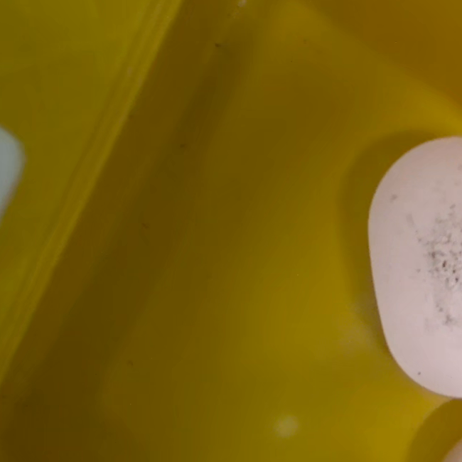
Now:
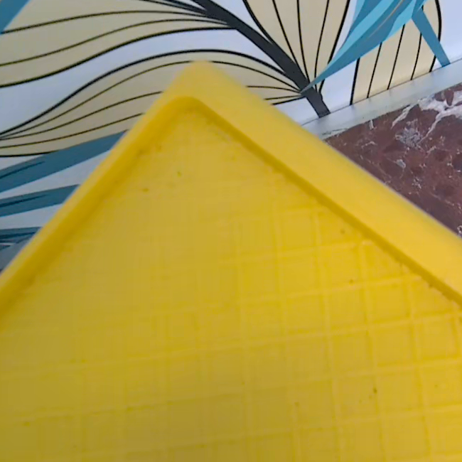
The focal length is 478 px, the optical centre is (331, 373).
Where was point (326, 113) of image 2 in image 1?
out of view
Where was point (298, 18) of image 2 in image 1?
out of view
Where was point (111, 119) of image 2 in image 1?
out of view
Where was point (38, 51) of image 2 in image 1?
out of view
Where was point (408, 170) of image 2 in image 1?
out of view
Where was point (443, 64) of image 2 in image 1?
out of view
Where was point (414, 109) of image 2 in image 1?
out of view
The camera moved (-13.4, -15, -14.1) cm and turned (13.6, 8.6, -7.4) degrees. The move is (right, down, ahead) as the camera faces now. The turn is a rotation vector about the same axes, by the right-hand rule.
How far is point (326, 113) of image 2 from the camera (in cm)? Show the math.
In image 1: out of view, so can't triangulate
Depth by eye: about 40.4 cm
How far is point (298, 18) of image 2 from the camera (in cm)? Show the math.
In image 1: out of view, so can't triangulate
Depth by eye: about 32.4 cm
